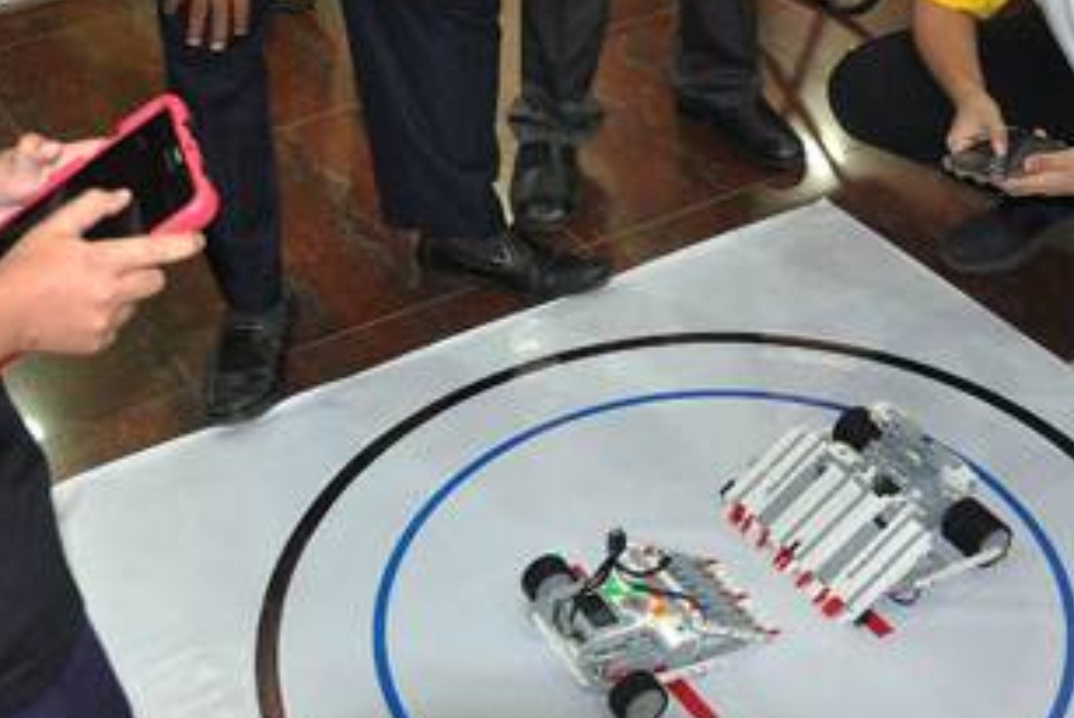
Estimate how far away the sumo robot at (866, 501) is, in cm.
190.2
